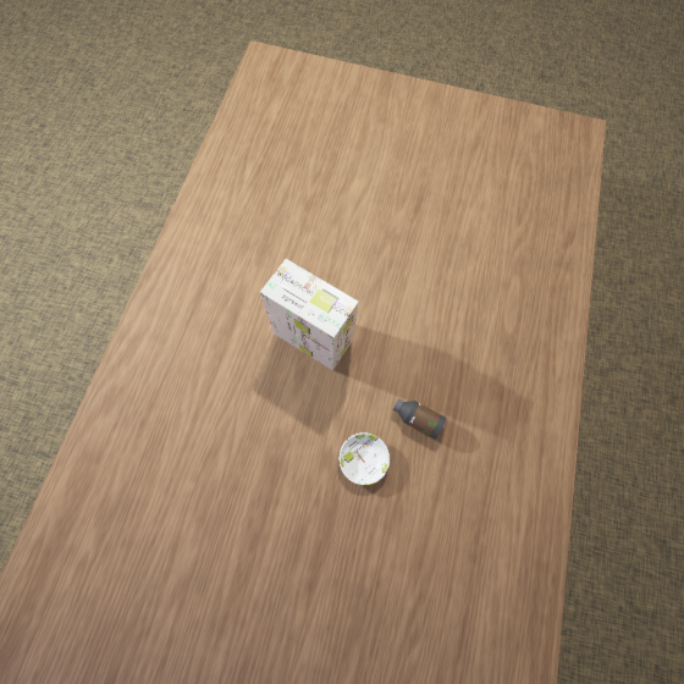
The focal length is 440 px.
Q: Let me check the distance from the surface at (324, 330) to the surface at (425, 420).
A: 0.333 m
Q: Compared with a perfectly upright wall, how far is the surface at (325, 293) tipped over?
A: 90°
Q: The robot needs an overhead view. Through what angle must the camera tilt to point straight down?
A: 19°
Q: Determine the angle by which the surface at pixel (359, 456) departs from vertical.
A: 90°
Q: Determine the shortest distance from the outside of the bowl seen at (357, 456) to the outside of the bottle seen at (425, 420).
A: 0.068 m
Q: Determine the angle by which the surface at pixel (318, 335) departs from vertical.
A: 1°
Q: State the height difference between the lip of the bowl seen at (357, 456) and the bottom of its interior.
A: 0.030 m
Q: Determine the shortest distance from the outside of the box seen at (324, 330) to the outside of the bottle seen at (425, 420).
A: 0.172 m
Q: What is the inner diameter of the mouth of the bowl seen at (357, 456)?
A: 0.110 m
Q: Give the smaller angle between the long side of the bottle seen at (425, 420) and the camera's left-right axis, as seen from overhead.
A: 29°
